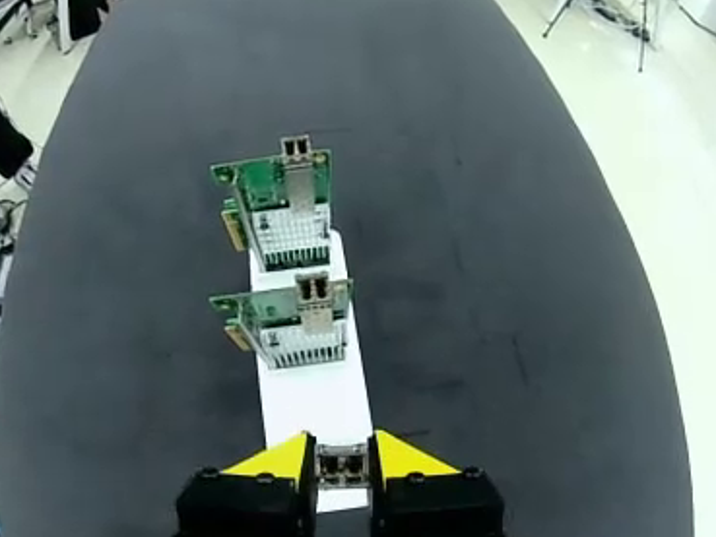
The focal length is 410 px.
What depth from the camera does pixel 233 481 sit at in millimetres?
91

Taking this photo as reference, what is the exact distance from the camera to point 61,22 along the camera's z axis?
5.047ft

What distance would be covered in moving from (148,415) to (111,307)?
0.347 ft

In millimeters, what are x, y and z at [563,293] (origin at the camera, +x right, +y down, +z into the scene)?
(189, 21, 343)

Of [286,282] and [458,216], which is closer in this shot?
[286,282]

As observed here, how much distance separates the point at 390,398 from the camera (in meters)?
0.30

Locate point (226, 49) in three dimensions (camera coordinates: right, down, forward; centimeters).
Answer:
(-17.6, -29.8, 47.6)

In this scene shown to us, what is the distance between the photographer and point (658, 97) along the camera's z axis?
1735mm

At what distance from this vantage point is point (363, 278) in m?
0.34

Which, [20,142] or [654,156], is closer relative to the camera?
[20,142]

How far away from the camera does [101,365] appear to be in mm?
298

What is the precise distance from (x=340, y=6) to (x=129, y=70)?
0.32 meters

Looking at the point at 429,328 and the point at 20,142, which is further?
the point at 20,142

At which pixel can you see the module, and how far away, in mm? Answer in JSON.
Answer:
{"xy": [342, 462], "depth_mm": 125}

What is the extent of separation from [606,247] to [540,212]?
0.08 m

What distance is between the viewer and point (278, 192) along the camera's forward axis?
0.779 feet

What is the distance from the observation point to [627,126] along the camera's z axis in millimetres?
1573

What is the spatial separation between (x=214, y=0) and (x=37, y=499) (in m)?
0.72
